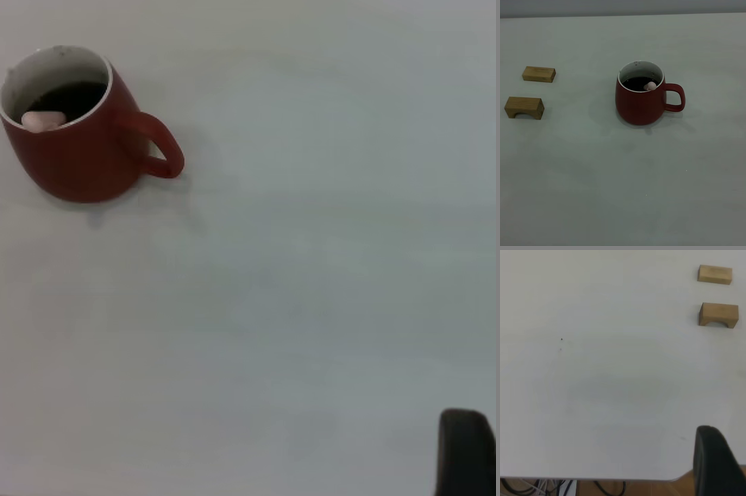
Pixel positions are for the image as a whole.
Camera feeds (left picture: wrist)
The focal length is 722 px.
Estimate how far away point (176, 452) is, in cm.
47.9
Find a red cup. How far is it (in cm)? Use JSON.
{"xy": [80, 165], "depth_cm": 52.6}
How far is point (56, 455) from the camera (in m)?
0.478
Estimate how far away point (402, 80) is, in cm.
63.2
